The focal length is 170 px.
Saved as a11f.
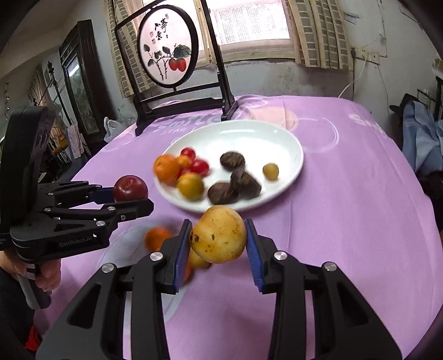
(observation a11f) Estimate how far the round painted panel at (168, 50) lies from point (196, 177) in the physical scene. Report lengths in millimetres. 435 millimetres
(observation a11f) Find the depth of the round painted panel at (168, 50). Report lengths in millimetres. 386 millimetres
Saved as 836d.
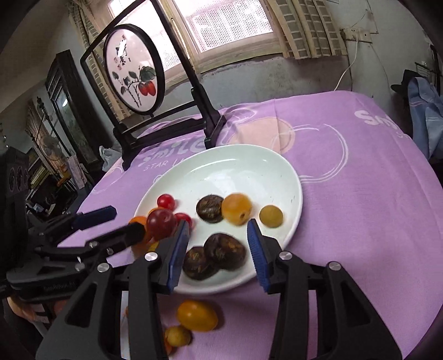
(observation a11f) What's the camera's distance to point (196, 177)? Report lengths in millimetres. 237 millimetres
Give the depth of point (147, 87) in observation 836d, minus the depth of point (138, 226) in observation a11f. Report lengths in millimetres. 127 millimetres
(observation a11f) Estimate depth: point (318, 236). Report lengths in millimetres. 167 millimetres
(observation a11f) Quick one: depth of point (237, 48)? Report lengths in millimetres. 833 millimetres
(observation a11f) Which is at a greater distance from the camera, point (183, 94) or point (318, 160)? point (183, 94)
